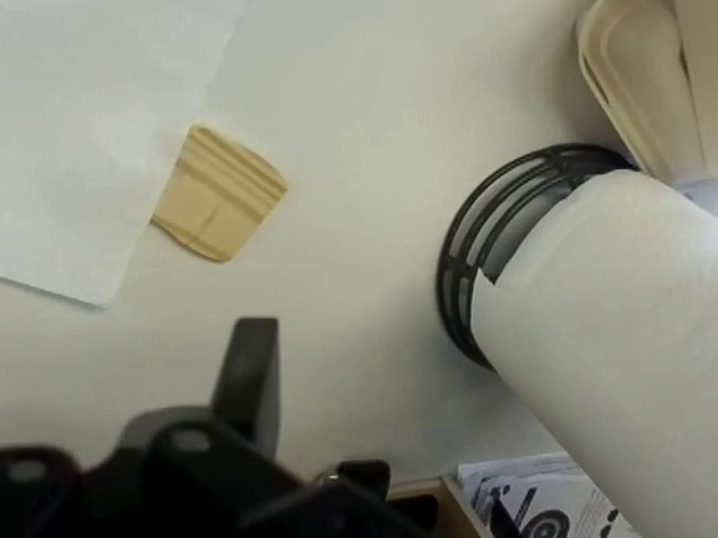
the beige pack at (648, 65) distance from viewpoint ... 49.2 cm.
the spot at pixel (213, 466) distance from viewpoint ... 11.0 cm.
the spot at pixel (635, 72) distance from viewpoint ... 49.9 cm.
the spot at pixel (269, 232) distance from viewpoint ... 52.5 cm.
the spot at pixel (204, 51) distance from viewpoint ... 46.4 cm.
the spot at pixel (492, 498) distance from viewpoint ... 65.5 cm.
